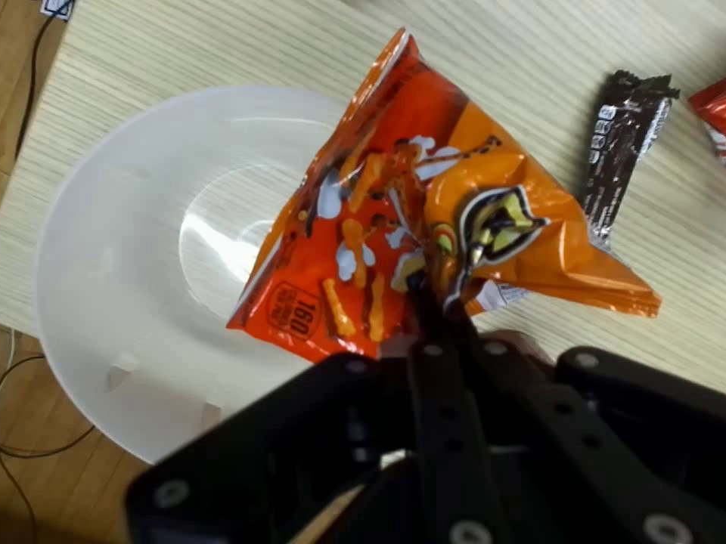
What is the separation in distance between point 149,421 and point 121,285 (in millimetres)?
69

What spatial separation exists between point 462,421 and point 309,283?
0.258ft

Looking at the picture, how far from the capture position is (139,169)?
0.788 ft

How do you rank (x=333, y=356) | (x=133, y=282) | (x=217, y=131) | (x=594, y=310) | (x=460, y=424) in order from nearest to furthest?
(x=460, y=424) < (x=333, y=356) < (x=217, y=131) < (x=133, y=282) < (x=594, y=310)

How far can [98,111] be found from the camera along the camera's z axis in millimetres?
293

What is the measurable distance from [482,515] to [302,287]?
0.330 ft

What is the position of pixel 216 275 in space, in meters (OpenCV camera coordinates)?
(-0.087, 0.002, 0.326)

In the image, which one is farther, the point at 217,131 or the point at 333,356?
the point at 217,131

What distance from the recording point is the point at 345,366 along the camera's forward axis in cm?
11.9

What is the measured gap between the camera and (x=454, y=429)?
9.4cm

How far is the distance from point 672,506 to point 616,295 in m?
0.08

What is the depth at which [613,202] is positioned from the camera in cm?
32.9

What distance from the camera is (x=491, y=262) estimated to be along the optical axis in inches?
5.74

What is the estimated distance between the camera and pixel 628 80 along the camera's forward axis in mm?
320

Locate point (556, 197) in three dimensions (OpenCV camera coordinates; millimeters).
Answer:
(50, -19, 146)

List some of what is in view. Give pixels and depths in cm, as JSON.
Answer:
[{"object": "bag", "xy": [328, 295], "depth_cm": 16.3}, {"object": "bowl", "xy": [94, 250], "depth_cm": 24.4}]

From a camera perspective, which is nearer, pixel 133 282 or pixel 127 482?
pixel 133 282

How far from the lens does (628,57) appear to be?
0.32m
